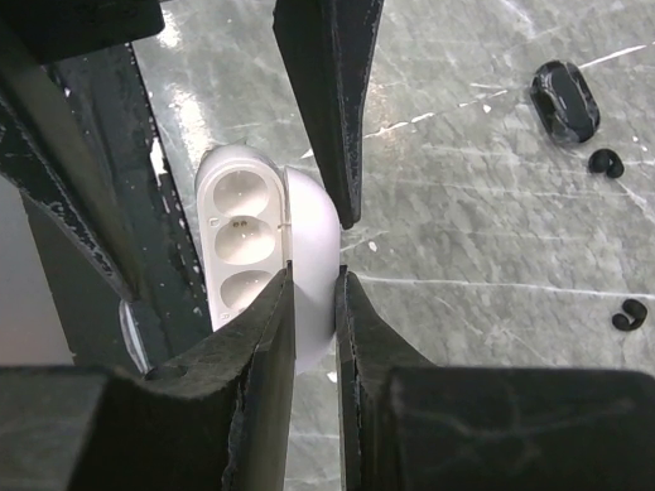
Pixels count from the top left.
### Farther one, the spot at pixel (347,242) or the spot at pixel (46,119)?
the spot at pixel (347,242)

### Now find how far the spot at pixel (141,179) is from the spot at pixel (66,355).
15 centimeters

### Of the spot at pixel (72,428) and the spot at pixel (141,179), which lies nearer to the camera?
the spot at pixel (72,428)

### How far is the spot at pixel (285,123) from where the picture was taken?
39 centimeters

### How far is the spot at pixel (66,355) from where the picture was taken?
39 centimeters

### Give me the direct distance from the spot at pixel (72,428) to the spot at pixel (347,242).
36 centimeters

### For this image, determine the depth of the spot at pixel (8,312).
39 centimeters

